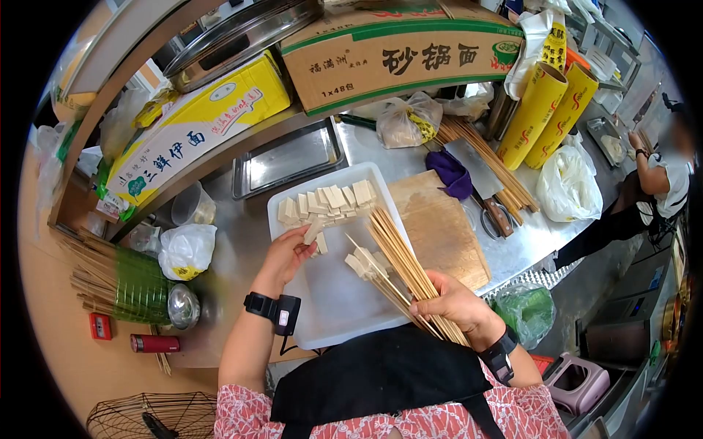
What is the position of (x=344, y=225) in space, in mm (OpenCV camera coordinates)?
(-39, 0, 552)

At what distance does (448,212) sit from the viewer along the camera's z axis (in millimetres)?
545

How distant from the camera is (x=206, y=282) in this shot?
597 millimetres

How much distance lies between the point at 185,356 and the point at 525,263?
3.753 feet

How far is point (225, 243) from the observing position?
25.91 inches

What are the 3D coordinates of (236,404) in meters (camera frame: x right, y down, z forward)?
(-0.161, 0.233, 0.188)

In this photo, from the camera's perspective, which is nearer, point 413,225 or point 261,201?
point 413,225

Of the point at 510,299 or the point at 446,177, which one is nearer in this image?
the point at 446,177

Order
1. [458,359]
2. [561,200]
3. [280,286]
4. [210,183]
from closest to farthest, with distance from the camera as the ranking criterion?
[458,359], [280,286], [561,200], [210,183]

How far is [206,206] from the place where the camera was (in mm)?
683

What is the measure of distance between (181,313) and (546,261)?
3.933 ft

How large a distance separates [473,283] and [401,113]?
53.2 centimetres

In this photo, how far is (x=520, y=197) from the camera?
0.538 metres

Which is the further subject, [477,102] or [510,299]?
[510,299]

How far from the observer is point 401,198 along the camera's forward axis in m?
0.573

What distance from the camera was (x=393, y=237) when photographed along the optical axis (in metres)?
0.335

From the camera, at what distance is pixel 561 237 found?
50.6 cm

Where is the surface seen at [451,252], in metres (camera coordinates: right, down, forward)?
(0.217, 0.066, 0.510)

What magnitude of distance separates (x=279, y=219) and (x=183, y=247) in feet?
1.070

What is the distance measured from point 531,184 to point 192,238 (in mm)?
1096

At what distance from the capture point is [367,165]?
504 millimetres

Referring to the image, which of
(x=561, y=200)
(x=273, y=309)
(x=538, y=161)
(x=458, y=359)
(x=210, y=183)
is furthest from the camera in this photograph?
(x=210, y=183)

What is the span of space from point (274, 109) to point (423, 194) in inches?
16.18
